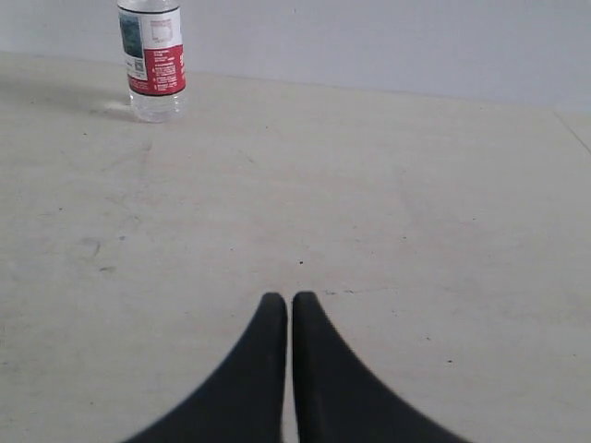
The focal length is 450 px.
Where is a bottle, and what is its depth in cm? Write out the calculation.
Position in the image: (150, 22)
Opposite edges: (126, 62), (183, 57)
Apparent size = sqrt((183 - 126)^2 + (62 - 57)^2) = 57 px
True size ≈ 5.9 cm
Depth = focal length * true size / apparent size = 450 * 5.9 / 57 = 46.6 cm
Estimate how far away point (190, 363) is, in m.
0.29
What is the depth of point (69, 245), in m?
0.36
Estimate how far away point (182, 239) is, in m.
0.37
